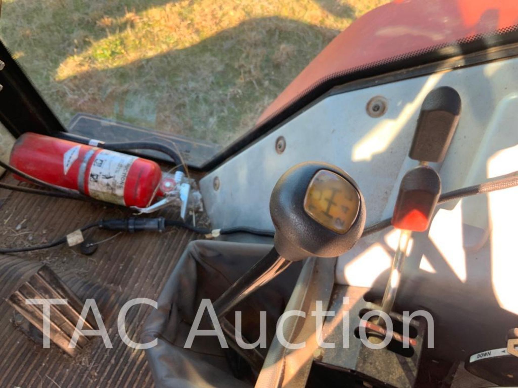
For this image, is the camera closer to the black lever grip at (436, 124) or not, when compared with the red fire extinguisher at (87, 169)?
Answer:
yep
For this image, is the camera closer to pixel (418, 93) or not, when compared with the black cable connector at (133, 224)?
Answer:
yep
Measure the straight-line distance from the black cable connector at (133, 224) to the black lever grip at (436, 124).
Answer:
around 574 mm
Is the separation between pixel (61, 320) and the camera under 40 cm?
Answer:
nope
